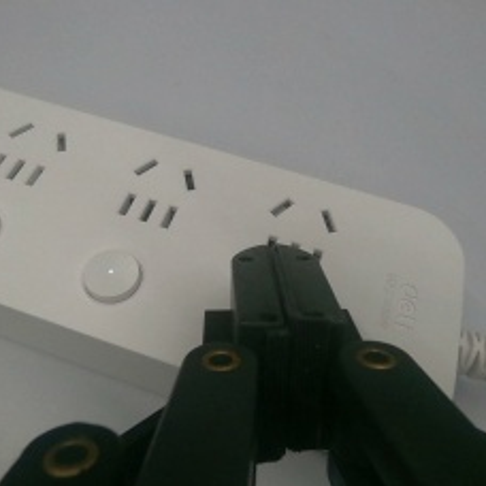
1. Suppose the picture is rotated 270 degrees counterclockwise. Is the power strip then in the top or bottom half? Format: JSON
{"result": "top"}
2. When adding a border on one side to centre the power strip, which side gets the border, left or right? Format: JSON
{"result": "left"}
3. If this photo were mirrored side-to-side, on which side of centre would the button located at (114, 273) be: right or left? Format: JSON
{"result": "right"}
